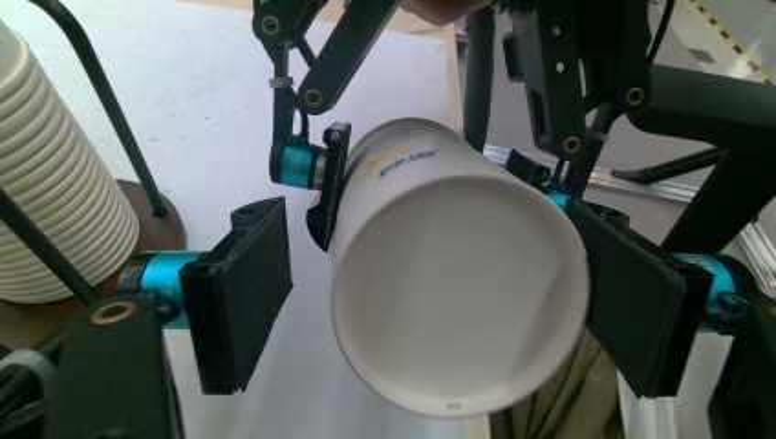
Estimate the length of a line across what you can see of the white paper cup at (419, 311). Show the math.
Physical span: about 5.1 cm
Edge pixels: (368, 385), (513, 177)
Span in the image = sqrt((513 - 368)^2 + (385 - 177)^2) = 254 px
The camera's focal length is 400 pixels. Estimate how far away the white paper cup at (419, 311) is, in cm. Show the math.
Distance = focal length * physical span / span in the image = 400 * 5.1 / 254 = 8.0 cm
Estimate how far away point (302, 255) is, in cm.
24.1
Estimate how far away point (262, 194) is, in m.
0.270
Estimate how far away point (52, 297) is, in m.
0.190
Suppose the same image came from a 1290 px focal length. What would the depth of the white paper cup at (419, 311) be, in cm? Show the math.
Distance = focal length * physical span / span in the image = 1290 * 5.1 / 254 = 25.9 cm
